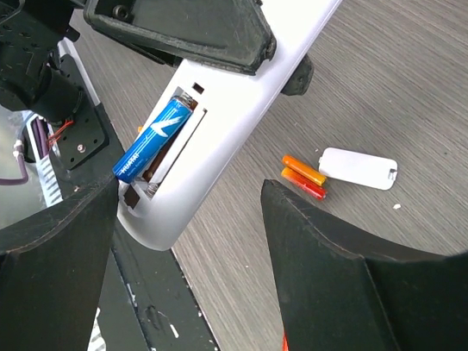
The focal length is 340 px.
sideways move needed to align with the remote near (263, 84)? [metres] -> right: 0.027m
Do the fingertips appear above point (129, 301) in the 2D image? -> yes
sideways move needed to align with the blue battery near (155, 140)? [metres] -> left: 0.013m
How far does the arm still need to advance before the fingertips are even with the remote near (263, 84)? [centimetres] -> 1.2cm
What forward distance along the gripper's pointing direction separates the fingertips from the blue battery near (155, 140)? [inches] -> 0.3in
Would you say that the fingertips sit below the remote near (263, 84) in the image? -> yes
